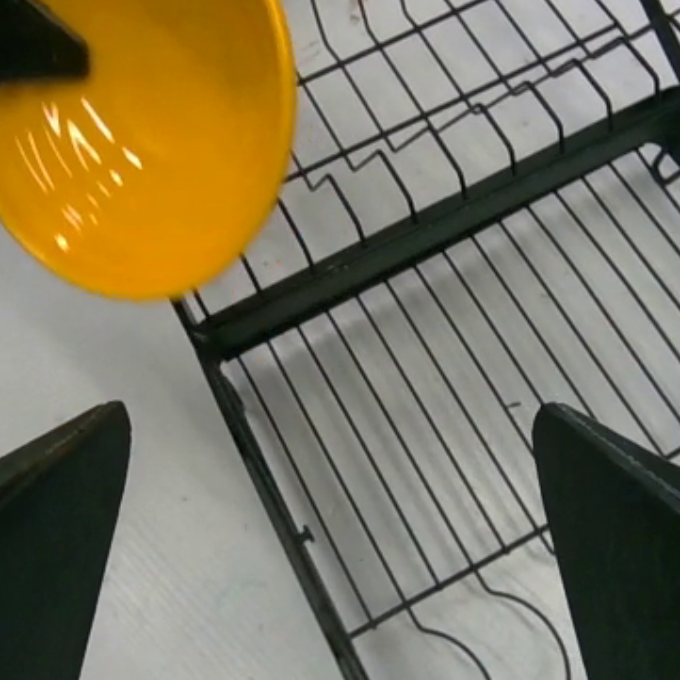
Question: From the camera, how far is the orange-yellow bowl located at (136,178)? Use cm.
Answer: 25.4 cm

Question: can u tell if the orange-yellow bowl located at (136,178) is left or right of gripper
Answer: Left

